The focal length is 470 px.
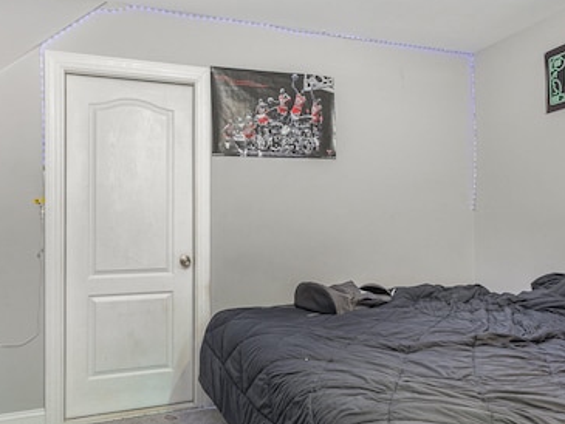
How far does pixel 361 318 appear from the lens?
240 cm

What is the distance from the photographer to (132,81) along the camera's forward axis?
289 cm

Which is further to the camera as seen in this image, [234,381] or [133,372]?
[133,372]

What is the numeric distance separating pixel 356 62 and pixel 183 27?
1208 mm

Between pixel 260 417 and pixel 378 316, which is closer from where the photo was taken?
pixel 260 417

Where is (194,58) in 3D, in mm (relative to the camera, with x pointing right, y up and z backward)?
(-550, 959, -2982)

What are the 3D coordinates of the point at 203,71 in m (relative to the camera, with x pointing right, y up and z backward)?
(-0.49, 0.87, -2.98)

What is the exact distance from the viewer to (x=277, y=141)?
10.3ft

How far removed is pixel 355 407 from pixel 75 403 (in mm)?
2060

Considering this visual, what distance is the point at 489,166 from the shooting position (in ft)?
11.5

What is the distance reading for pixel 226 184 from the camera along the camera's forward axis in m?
3.01

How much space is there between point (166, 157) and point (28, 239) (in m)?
0.90

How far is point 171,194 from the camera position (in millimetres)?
2946

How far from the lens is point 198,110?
2.97 meters

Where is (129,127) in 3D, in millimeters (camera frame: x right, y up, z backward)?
(-921, 505, -2869)

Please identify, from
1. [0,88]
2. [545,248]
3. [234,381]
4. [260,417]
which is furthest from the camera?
[545,248]

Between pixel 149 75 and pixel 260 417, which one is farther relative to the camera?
pixel 149 75

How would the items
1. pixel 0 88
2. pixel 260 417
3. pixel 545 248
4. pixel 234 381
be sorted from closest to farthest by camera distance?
pixel 260 417, pixel 234 381, pixel 0 88, pixel 545 248

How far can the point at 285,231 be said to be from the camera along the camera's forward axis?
315 cm

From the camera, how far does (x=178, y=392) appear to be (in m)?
2.91

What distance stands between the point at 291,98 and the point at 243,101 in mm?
332

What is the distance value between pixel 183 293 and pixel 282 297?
2.11 feet

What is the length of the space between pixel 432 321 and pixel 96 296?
1.89 meters
